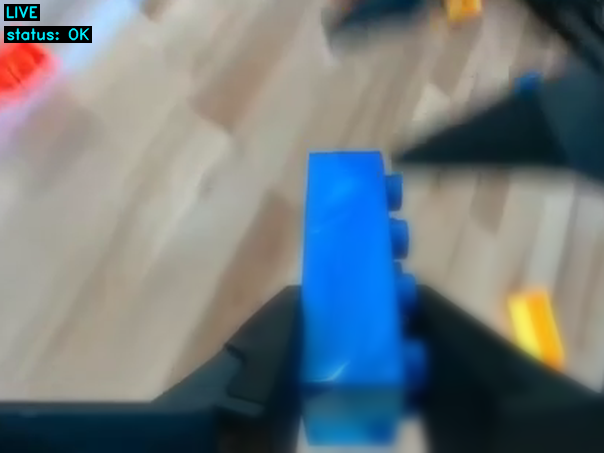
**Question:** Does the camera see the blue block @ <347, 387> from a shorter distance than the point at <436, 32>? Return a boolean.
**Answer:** True

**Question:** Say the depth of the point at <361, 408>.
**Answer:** 3.4 inches.

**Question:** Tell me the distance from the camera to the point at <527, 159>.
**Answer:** 5.8 inches.

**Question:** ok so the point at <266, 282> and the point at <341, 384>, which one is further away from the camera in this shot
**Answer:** The point at <266, 282>.

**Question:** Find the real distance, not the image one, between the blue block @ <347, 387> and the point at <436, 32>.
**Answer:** 18.7 inches.

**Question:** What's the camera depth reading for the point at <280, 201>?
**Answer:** 14.1 inches.

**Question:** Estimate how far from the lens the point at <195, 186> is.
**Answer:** 13.0 inches.

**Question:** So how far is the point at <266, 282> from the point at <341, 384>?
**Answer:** 10.2 inches.

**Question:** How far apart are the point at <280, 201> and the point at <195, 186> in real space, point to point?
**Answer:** 2.5 inches.

